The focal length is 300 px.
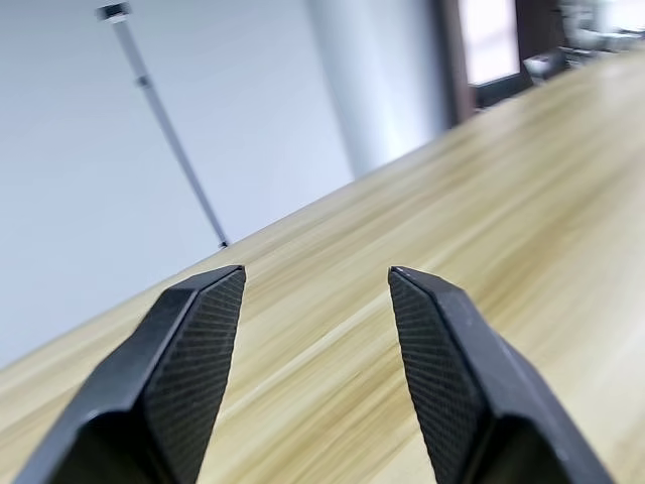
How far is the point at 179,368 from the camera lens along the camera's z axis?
2.37 inches

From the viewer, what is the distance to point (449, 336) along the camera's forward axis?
61mm

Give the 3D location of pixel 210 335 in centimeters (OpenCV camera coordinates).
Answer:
(-2.8, 1.8, 7.4)

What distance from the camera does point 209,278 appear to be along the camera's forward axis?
8.1 cm

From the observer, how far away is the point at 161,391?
0.055m

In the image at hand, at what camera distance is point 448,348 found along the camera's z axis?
60mm

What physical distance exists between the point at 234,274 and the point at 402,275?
5.0 cm

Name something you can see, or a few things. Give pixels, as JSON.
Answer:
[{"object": "thin pole", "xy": [166, 126]}]

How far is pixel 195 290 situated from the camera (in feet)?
0.236

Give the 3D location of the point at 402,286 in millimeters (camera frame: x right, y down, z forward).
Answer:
(22, 8, 88)

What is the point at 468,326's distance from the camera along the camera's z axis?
6.2 cm

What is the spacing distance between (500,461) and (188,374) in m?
0.060

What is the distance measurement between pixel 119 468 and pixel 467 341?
0.066 m

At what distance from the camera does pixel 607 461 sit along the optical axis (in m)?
0.204
